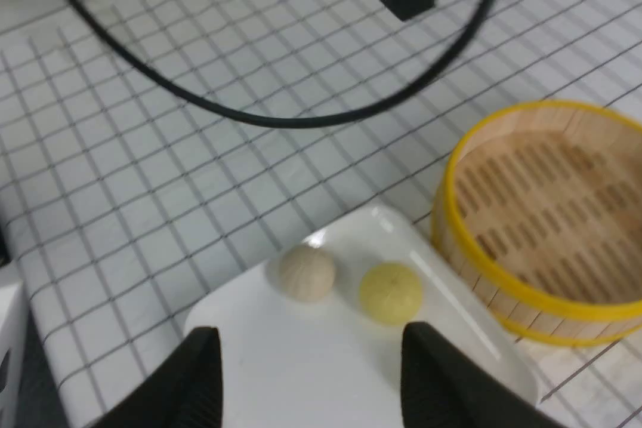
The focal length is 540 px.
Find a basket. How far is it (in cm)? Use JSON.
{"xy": [545, 209], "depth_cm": 51.9}
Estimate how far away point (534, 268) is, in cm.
48.6
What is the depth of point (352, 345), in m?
0.477
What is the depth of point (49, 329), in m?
0.513
